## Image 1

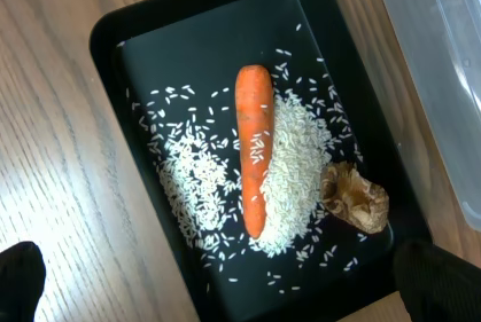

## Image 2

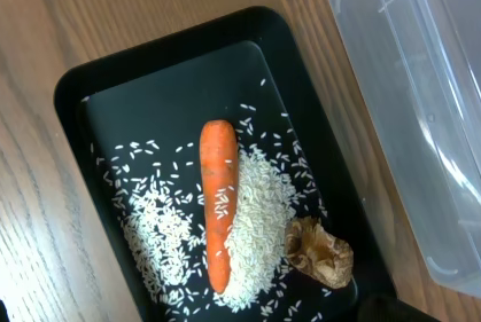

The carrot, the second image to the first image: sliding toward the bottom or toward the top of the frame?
toward the top
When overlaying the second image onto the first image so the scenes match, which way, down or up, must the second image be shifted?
up
